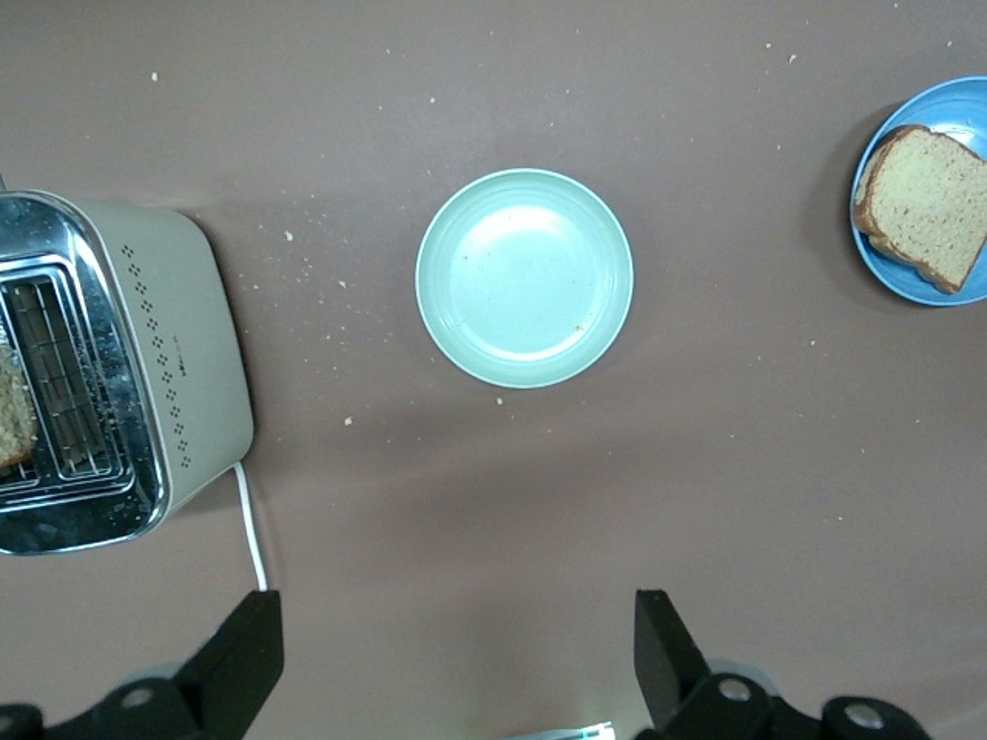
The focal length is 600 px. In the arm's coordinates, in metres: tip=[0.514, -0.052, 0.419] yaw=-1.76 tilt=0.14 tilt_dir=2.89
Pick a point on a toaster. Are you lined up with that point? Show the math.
Toaster: at (117, 332)
Where the gripper would land: (491, 343)
Error right in the image ≈ -0.243 m
Error up in the image ≈ 0.041 m
Image right, in the arm's axes = (cos(yaw), sin(yaw)) = (cos(-1.76), sin(-1.76)) = (-0.188, -0.982)
Image up, in the arm's axes = (-sin(yaw), cos(yaw)) = (0.982, -0.188)
Move = error right × image right + error up × image up = -0.243 × (-0.188, -0.982) + 0.041 × (0.982, -0.188) = (0.086, 0.231) m
Target = tip + move = (0.514, -0.052) + (0.086, 0.231) = (0.600, 0.179) m
Distance to move = √(0.086² + 0.231²) = 0.246 m
Lined up (within 0.02 m)? 0.246 ≥ 0.02, so no
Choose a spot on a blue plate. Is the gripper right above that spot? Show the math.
Blue plate: at (526, 270)
Where the gripper would land: (491, 343)
Error right in the image ≈ 0.034 m
Error up in the image ≈ 0.068 m
Image right, in the arm's axes = (cos(yaw), sin(yaw)) = (cos(-1.76), sin(-1.76)) = (-0.188, -0.982)
Image up, in the arm's axes = (-sin(yaw), cos(yaw)) = (0.982, -0.188)
Move = error right × image right + error up × image up = 0.034 × (-0.188, -0.982) + 0.068 × (0.982, -0.188) = (0.060, -0.046) m
Target = tip + move = (0.514, -0.052) + (0.060, -0.046) = (0.574, -0.098) m
Distance to move = √(0.060² + (-0.046)²) = 0.076 m
Lined up (within 0.02 m)? 0.076 ≥ 0.02, so no
